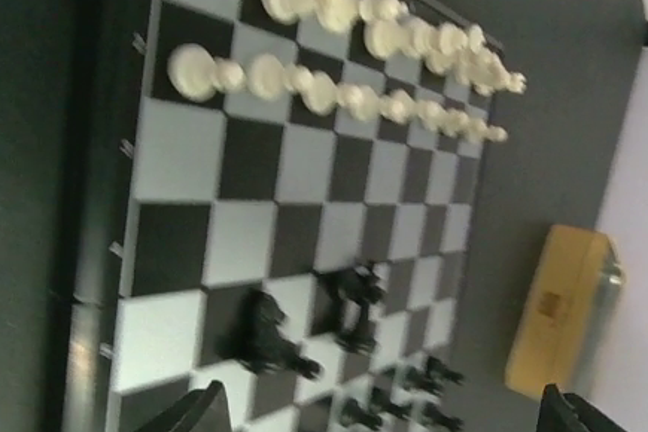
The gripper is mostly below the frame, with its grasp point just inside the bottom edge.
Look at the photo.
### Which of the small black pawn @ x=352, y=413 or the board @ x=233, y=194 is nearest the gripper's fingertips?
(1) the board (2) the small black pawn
(1) the board

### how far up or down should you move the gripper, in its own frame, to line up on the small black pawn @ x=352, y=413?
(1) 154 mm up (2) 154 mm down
(2) 154 mm down

